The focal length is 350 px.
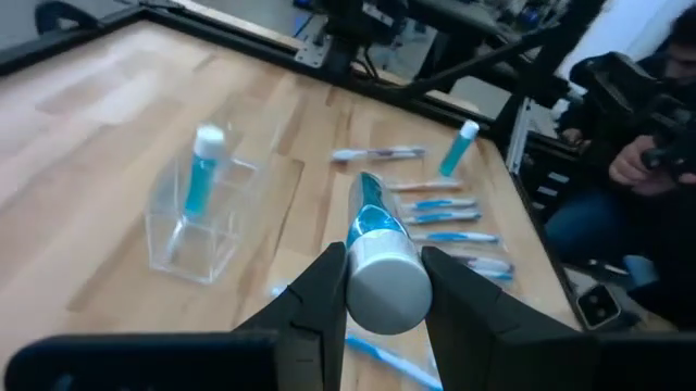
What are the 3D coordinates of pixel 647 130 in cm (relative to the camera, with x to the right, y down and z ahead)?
(53.6, -12.4, 62.9)

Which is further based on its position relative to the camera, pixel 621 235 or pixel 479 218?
pixel 621 235

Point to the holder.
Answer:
[199, 222]

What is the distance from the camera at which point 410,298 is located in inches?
3.44

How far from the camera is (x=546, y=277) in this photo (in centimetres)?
46.6

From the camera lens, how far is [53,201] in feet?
1.012

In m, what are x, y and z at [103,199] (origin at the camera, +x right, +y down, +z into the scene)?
(-0.233, 0.000, 0.328)

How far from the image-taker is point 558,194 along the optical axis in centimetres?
82.2

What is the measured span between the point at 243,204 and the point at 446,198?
0.297 meters

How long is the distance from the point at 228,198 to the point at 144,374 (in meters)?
0.365

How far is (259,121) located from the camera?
509 mm

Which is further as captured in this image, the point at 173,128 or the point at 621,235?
the point at 621,235

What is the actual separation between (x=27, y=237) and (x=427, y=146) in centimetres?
54.3

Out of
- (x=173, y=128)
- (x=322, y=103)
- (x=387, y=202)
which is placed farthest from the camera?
(x=322, y=103)

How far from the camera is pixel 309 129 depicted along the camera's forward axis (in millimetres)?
538

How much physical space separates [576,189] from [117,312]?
89.0 cm

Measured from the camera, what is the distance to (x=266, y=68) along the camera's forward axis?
2.088 ft

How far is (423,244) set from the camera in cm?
43.2
